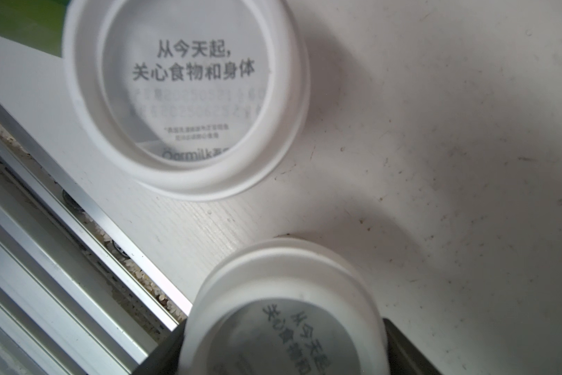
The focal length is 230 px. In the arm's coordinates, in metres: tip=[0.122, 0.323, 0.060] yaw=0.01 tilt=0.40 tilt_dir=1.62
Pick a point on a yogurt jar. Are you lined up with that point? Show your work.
Yogurt jar: pixel (189, 78)
Going straight down, the gripper lands at: (285, 278)
Gap right in the image ≈ -0.030 m
Gap up in the image ≈ 0.086 m
Image right, in the arm's axes = (cos(yaw), sin(yaw)) = (cos(0.01), sin(0.01)) = (1.000, 0.010)
Image up, in the arm's axes = (-sin(yaw), cos(yaw)) = (-0.010, 1.000)
Move = gap right × image right + gap up × image up = -0.030 × (1.000, 0.010) + 0.086 × (-0.010, 1.000) = (-0.031, 0.086) m
New position = tip + move = (0.122, 0.323) + (-0.031, 0.086) = (0.091, 0.409) m
Distance to move = √((-0.031)² + 0.086²) = 0.091 m
Lined up (within 0.02 m)? 0.091 ≥ 0.02, so no
